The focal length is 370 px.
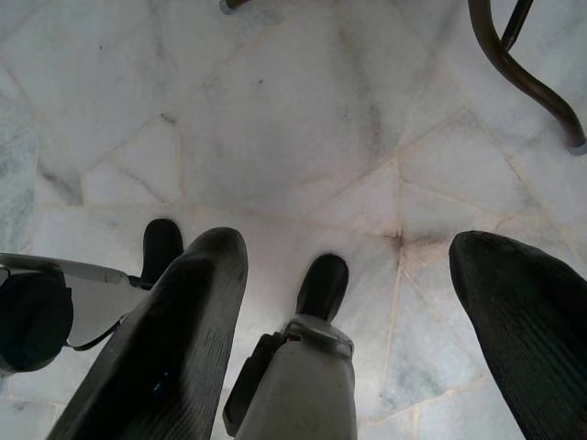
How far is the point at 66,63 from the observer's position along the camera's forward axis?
0.697 m

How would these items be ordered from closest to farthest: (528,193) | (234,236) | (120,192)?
(234,236) → (528,193) → (120,192)

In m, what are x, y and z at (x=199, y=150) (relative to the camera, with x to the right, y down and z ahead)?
(-0.170, -0.117, 0.667)

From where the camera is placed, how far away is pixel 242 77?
2.161ft

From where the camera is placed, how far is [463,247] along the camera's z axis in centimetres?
9.4

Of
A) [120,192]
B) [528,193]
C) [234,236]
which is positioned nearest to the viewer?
[234,236]

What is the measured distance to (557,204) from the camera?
60.1 cm

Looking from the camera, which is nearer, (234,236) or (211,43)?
(234,236)

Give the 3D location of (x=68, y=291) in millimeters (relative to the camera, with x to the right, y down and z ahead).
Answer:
(-216, 73, 352)

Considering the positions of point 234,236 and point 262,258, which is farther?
point 262,258

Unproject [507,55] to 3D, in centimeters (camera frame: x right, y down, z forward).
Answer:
(27.8, -20.8, 47.8)

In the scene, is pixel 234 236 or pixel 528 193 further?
pixel 528 193

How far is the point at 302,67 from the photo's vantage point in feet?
2.121

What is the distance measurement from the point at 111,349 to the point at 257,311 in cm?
61.5

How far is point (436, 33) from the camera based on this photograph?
2.028 ft

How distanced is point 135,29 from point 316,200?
462mm

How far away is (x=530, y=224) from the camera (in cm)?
60.6

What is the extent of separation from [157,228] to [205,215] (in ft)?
0.292

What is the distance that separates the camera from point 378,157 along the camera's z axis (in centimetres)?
63.1

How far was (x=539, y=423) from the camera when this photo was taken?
6.7 cm

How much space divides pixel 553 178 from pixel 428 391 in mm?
409

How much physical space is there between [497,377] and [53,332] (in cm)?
36.5

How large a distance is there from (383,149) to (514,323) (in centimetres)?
58.4
